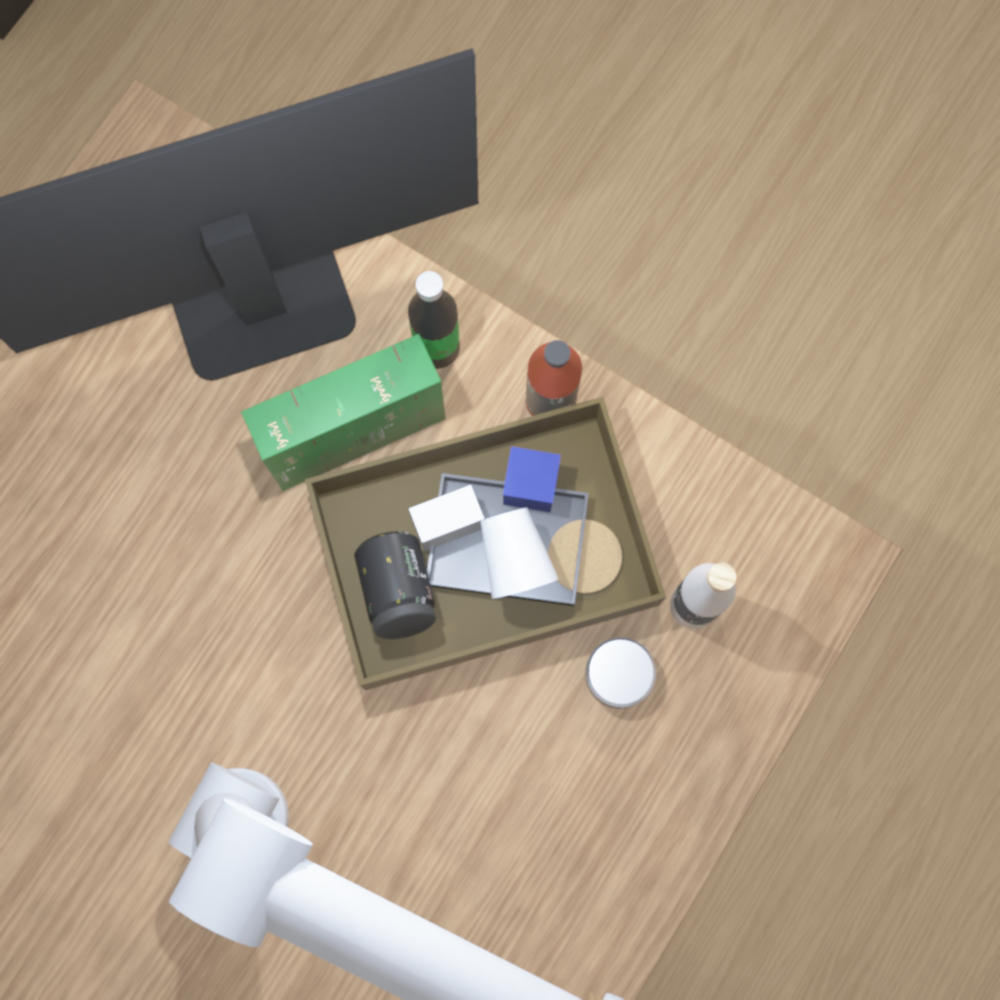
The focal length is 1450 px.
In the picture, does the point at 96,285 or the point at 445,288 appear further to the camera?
the point at 445,288

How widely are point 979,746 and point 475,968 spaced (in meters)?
1.656

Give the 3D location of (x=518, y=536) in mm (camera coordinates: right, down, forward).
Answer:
(22, 43, 1718)

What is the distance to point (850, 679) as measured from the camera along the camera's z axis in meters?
2.689

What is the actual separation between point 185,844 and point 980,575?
170.2 centimetres

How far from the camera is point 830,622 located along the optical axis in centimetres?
180.6

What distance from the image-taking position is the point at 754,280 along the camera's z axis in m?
2.849

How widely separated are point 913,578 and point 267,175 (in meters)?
1.638

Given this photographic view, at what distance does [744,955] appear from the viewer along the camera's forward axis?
2.586 metres

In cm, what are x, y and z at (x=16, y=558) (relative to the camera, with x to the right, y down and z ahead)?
(-60.7, 7.3, 181.8)

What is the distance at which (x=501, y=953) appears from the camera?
172.2cm

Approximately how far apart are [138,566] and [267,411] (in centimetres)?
29.4

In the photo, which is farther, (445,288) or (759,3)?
(759,3)

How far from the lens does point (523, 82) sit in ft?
9.628

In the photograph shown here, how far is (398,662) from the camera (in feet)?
5.873

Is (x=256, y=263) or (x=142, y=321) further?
(x=142, y=321)

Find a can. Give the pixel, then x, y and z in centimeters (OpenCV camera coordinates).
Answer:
(620, 673), at (14.6, 21.0, 175.7)

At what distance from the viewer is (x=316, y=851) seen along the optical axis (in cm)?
174.6

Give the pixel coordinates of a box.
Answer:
(347,413)
